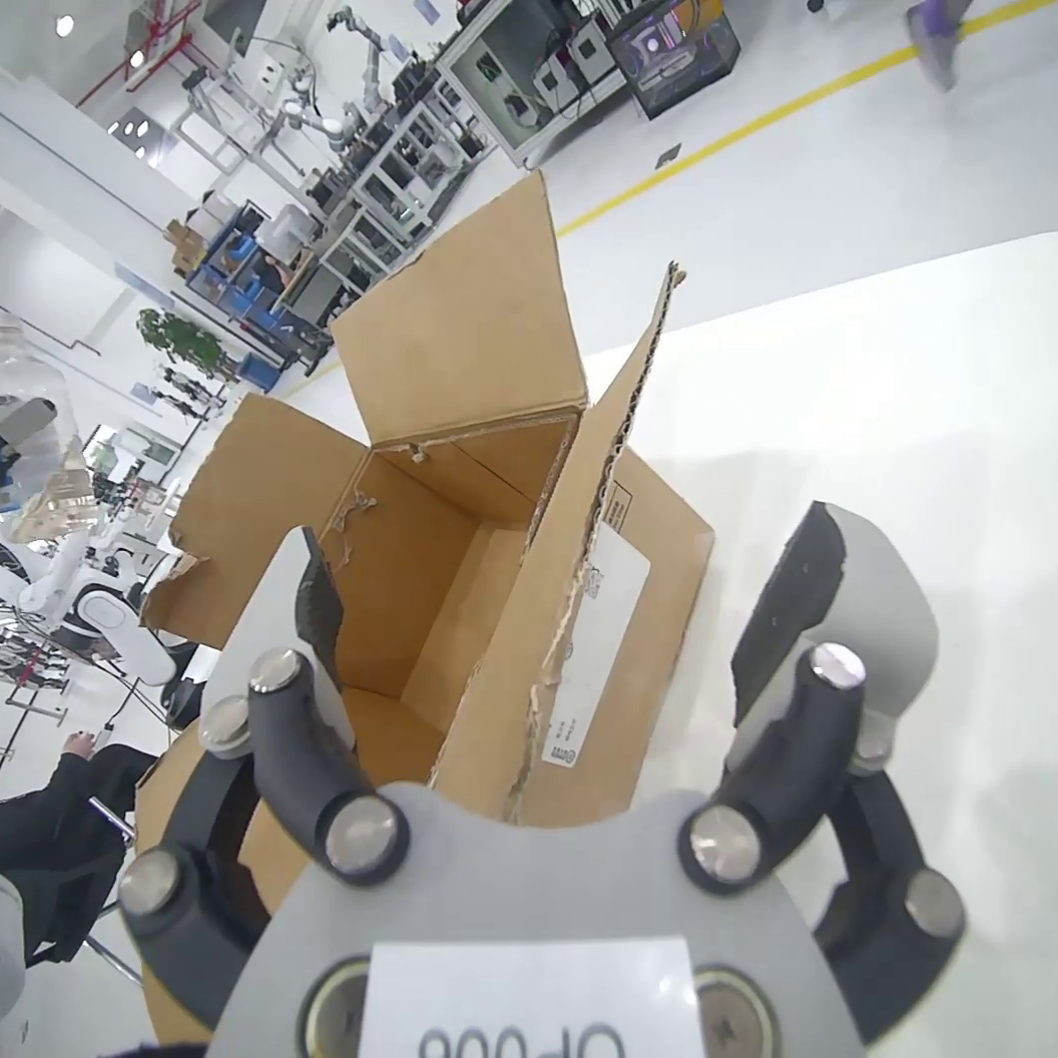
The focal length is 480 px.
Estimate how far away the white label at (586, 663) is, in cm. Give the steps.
Real span ~ 12.7 cm
Edges: (553, 763), (627, 541)
Apparent span = sqrt((627 - 553)**2 + (763 - 541)**2) = 234 px
Depth = focal length * real span / apparent span = 480 * 12.7 / 234 = 26.1 cm
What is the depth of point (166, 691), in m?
2.01
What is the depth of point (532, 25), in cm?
285.2
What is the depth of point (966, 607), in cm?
23.4
